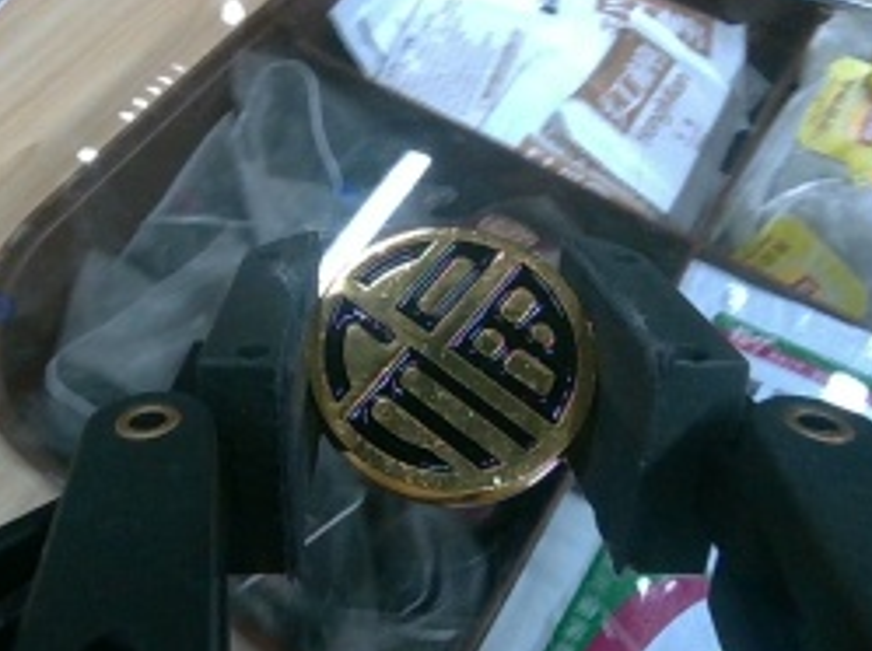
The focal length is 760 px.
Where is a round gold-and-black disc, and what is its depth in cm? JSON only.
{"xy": [453, 341], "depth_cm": 9.2}
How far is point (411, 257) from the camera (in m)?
0.096
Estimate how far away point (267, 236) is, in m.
0.185
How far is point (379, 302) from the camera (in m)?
0.094
